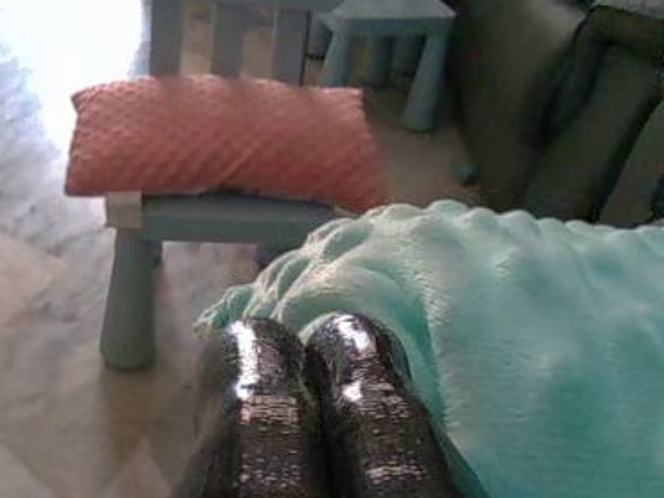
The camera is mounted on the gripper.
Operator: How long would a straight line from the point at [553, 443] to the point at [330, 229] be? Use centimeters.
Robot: 7.6 cm.
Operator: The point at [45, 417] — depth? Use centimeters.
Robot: 104.8 cm.
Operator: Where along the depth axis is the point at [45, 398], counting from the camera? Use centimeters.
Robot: 107.8 cm.
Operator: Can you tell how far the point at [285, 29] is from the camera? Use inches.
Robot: 45.9 in.
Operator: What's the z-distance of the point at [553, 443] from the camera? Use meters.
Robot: 0.104 m.
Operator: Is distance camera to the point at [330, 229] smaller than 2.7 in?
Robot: No.
